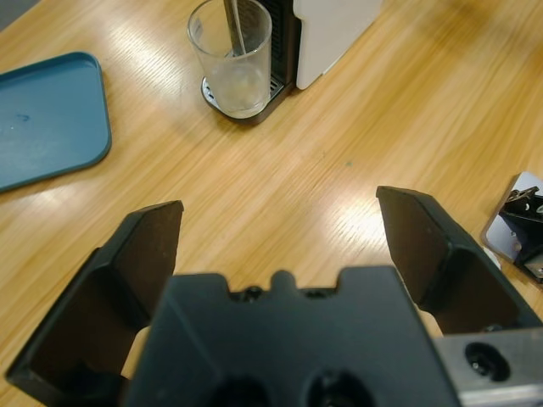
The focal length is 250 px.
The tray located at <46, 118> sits 12.3 in from the camera.
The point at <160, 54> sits 13.3 in from the camera.
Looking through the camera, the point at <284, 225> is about 11.3 in away.
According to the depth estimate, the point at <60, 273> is 10.6 in from the camera.
